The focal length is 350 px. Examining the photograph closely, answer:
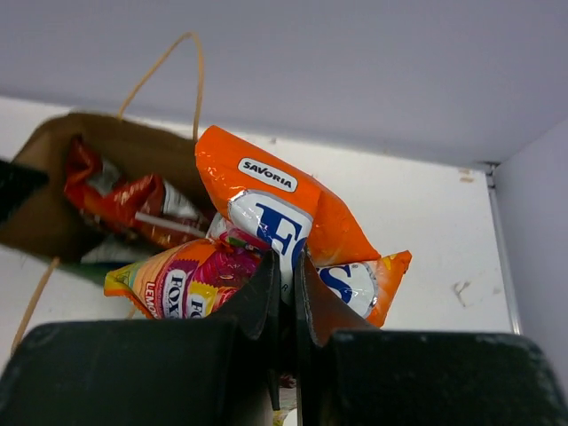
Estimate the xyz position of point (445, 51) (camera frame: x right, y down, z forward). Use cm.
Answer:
(21.9, -23.7, 49.2)

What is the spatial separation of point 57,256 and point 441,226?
0.605m

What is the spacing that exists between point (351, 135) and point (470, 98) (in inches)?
8.40

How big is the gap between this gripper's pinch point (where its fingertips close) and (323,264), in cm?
1.7

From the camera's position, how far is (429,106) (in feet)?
1.965

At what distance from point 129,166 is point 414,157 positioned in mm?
545

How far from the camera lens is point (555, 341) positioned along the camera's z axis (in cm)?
58.0

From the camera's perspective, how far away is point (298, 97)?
23.33 inches

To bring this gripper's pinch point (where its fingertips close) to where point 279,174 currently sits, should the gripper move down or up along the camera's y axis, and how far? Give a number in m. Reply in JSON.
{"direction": "up", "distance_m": 0.035}

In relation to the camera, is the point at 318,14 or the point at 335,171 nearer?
the point at 318,14

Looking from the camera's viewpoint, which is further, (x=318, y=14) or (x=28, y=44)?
(x=28, y=44)

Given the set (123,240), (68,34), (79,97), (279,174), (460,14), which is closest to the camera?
(279,174)

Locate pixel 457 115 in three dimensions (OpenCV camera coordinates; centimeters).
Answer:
(29.5, -18.2, 61.5)

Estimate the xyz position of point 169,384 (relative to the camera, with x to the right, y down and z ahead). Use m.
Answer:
(-0.011, 0.015, 0.030)

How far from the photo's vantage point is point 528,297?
0.638 m

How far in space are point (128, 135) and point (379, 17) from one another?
1.131 ft

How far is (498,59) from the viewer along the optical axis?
0.501m

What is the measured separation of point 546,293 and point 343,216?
0.638 m

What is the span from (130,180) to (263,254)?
0.312 metres

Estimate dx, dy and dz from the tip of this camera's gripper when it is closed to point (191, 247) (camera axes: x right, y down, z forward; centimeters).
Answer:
(-4.6, -0.4, 1.6)

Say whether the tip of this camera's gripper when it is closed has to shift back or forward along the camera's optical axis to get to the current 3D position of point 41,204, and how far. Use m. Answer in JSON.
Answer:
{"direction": "forward", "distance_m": 0.182}

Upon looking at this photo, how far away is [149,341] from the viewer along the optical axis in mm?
33

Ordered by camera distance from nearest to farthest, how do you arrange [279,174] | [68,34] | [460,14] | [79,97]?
[279,174] < [460,14] < [68,34] < [79,97]

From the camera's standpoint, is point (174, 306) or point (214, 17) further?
point (214, 17)

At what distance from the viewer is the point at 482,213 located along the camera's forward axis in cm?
68.2

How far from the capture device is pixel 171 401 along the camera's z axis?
0.097 feet

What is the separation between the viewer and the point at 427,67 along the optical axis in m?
0.521
